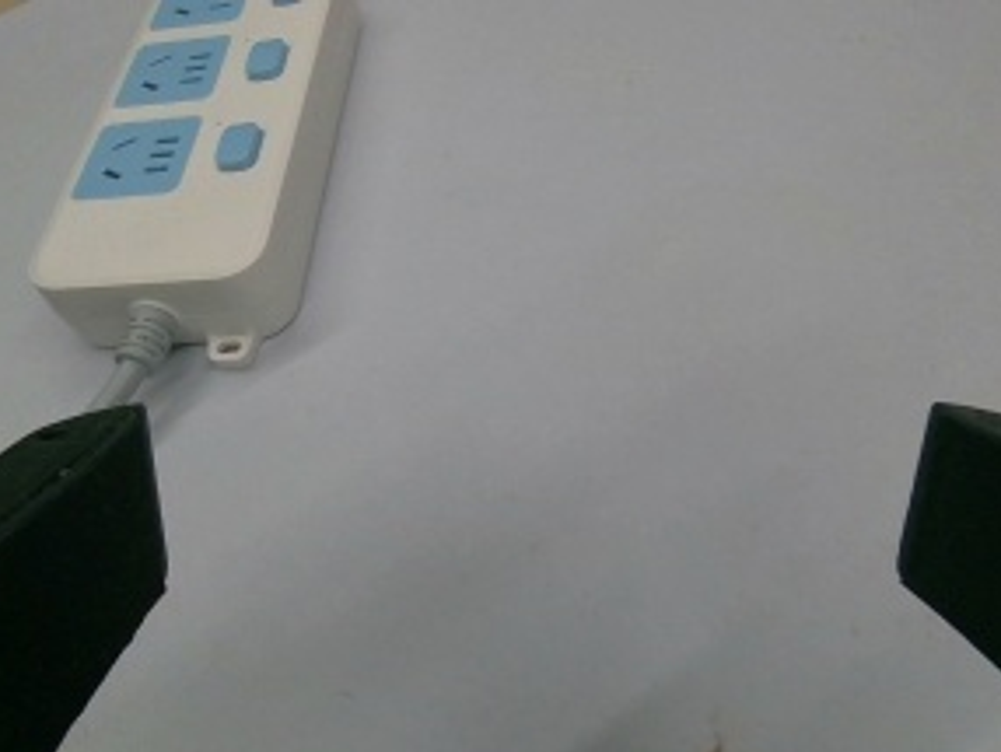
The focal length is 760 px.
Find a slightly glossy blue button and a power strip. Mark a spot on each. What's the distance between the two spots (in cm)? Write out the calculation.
Slightly glossy blue button: at (243, 141), depth: about 22.0 cm
Power strip: at (180, 236), depth: about 20.6 cm
Difference in the image plane: about 3.4 cm
Depth difference = 22.0 - 20.6 = 1.4 cm
Straight-line distance = sqrt(difference in the image plane^2 + depth difference^2) = sqrt(3.4^2 + 1.4^2) = 3.7 cm
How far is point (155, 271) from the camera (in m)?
0.20
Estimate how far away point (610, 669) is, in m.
0.16
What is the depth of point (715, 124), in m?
0.24
